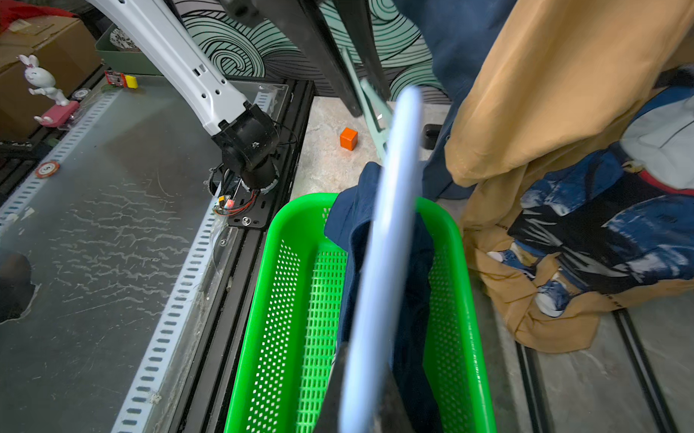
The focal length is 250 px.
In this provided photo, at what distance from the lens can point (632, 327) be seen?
364mm

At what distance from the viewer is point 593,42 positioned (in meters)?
0.129

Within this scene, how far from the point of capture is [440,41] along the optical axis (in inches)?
9.77

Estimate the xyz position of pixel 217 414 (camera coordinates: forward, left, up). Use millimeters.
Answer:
(346, 169, -242)

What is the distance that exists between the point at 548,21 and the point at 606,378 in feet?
1.515

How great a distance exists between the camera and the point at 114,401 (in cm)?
35.4

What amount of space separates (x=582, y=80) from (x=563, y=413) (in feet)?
1.317

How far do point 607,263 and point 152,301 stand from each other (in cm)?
65.1

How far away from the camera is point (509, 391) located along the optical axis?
34.3 centimetres

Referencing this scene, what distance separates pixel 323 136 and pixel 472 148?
17.70 inches

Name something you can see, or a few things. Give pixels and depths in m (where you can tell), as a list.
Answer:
- pale blue hanger [382,262]
- green basket [264,302]: 0.312 m

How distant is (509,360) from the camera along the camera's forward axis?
0.359 m

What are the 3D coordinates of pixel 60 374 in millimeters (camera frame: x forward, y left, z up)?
(372, 392, -202)

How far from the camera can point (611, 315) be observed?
38.0cm

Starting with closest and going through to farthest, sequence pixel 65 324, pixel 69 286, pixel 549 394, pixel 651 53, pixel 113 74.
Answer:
1. pixel 651 53
2. pixel 549 394
3. pixel 65 324
4. pixel 69 286
5. pixel 113 74

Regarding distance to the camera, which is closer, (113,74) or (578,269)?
(578,269)

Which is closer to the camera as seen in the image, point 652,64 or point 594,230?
point 652,64

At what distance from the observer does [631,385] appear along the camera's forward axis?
1.111ft
